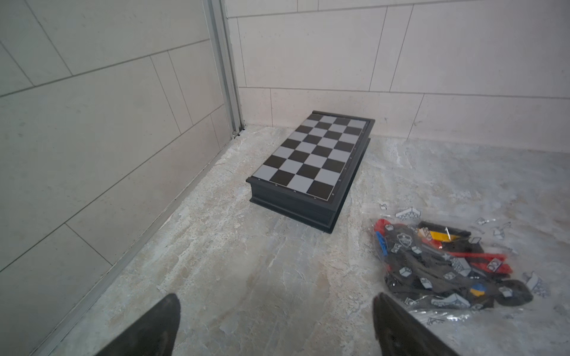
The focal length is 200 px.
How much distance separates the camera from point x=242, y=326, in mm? 183 millimetres
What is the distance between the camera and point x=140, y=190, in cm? 31.7 centimetres
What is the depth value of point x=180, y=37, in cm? 34.1 centimetres
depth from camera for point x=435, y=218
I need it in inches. 10.0 inches
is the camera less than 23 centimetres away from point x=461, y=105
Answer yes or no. No
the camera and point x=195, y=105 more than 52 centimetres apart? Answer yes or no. No
